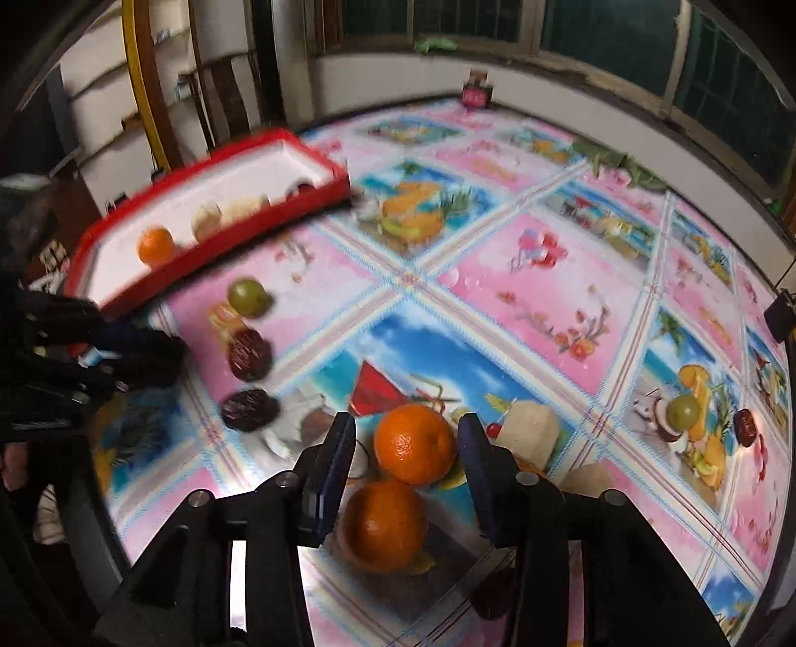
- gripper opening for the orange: 3 cm
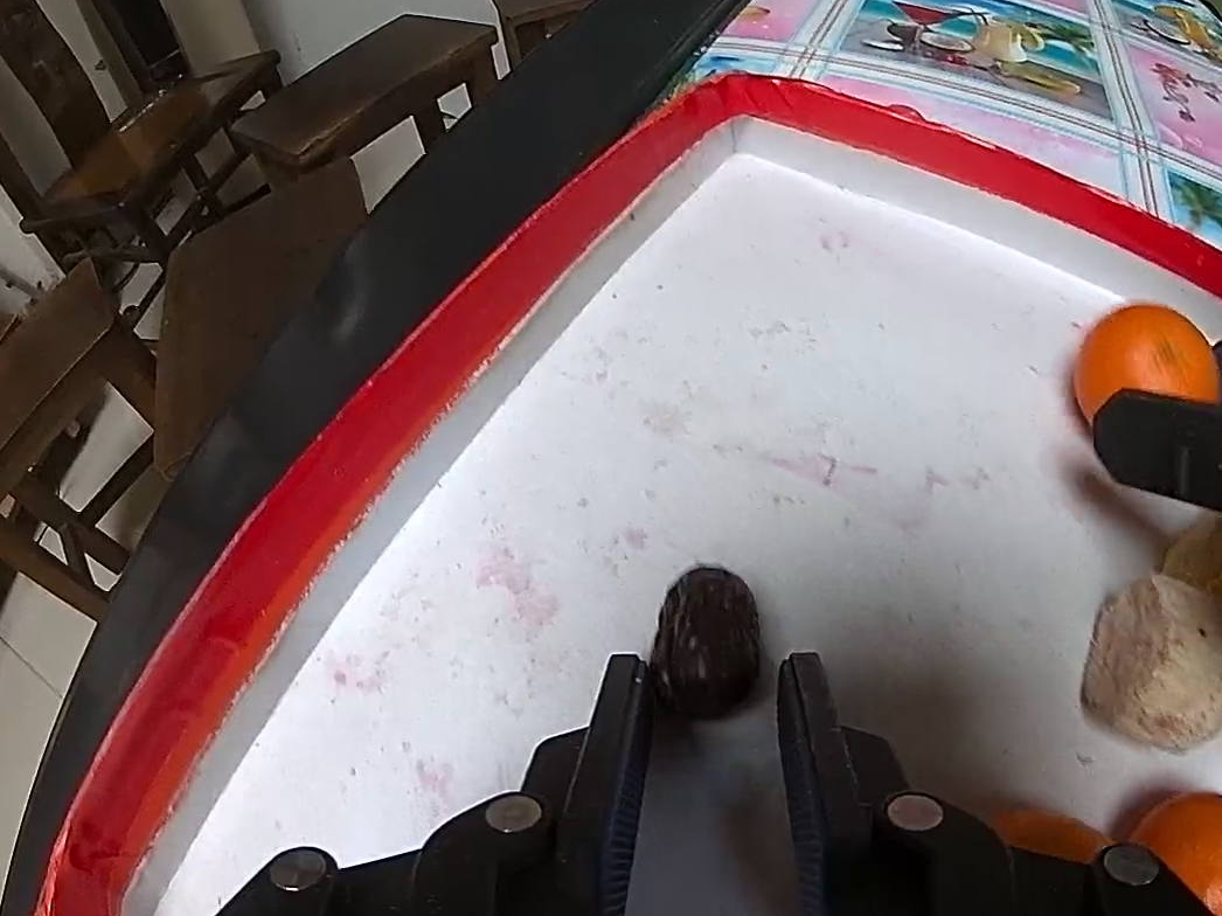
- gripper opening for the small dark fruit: 2 cm
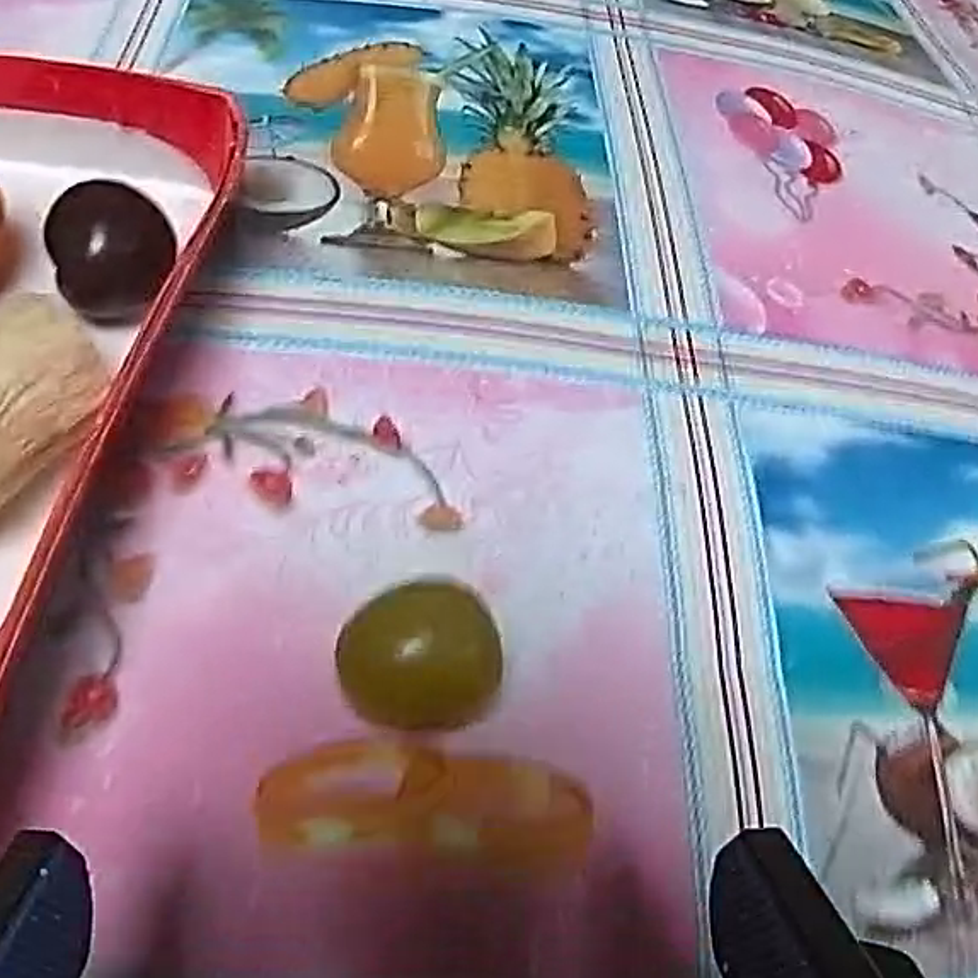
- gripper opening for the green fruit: 3 cm
